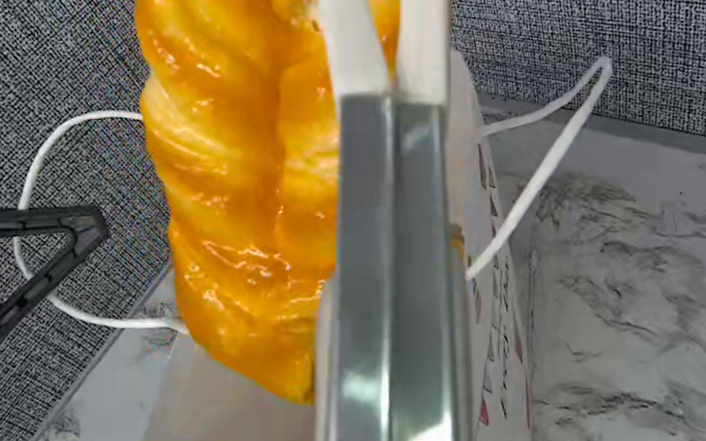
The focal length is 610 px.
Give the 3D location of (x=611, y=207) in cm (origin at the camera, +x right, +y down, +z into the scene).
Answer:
(23.8, -1.3, 53.8)

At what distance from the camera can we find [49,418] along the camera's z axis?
2.365 feet

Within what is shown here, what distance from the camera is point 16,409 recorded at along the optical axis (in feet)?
2.305

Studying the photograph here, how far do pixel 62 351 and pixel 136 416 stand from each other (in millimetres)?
161

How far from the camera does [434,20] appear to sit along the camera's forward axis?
3.06 inches

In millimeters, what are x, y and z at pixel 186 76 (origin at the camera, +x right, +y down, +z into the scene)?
(-31, -26, 117)

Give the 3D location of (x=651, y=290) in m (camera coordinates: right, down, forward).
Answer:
(0.246, 0.052, 0.485)

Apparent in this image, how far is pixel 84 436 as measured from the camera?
2.066 feet

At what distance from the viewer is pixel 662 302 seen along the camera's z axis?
1.560 ft

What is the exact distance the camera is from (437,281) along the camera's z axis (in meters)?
0.069

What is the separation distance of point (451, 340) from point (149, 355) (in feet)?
2.085

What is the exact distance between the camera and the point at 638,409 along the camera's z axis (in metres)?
0.444

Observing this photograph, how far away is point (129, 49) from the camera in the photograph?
682 millimetres

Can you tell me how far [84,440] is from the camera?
0.629 metres

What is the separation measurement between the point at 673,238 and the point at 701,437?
0.154 metres
